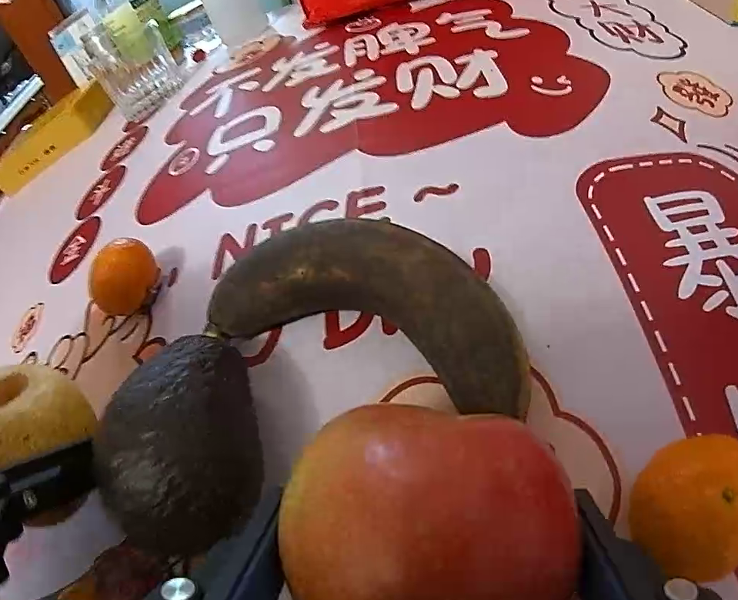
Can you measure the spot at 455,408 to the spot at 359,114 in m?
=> Roughly 0.204 m.
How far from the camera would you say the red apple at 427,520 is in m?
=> Roughly 0.075 m.
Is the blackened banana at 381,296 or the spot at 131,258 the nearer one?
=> The blackened banana at 381,296.
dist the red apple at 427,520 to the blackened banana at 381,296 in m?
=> Roughly 0.094 m.
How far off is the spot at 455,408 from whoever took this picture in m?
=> Roughly 0.149 m.
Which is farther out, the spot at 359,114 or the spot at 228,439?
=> The spot at 359,114.
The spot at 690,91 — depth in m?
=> Roughly 0.222 m.
